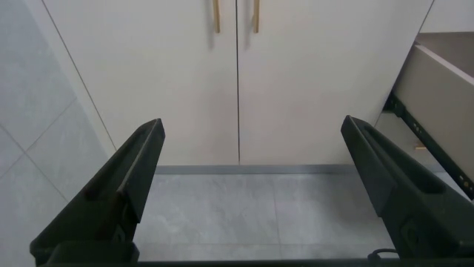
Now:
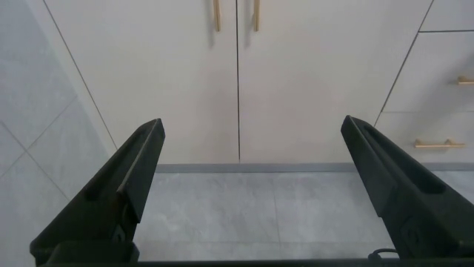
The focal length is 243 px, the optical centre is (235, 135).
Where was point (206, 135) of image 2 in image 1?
[206, 136]
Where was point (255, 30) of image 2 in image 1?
[255, 31]
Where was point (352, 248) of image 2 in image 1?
[353, 249]
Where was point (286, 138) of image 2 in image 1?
[286, 139]
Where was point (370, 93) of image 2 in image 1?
[370, 94]
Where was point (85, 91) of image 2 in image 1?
[84, 92]
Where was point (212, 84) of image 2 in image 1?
[212, 86]
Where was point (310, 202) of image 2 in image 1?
[310, 203]
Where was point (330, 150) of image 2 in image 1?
[330, 152]
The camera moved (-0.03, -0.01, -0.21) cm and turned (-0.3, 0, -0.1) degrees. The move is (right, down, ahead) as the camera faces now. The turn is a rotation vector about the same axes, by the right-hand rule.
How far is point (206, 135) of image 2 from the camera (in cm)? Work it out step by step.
Same point in image 1: (206, 136)
Lens distortion: small
With the camera's turn undone = (206, 136) rotated by (0.3, 0, 0.1) degrees = (206, 135)
Disparity in x = 206 − 206 = 0 px, too small to triangulate
Depth by eye ≈ 75.6 cm
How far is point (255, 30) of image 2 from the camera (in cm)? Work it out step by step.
Same point in image 1: (255, 31)
Lens distortion: small
With the camera's turn undone = (255, 31) rotated by (0.3, 0, 0.1) degrees = (255, 30)
Disparity in x = 255 − 255 = 0 px, too small to triangulate
Depth by eye ≈ 51.4 cm
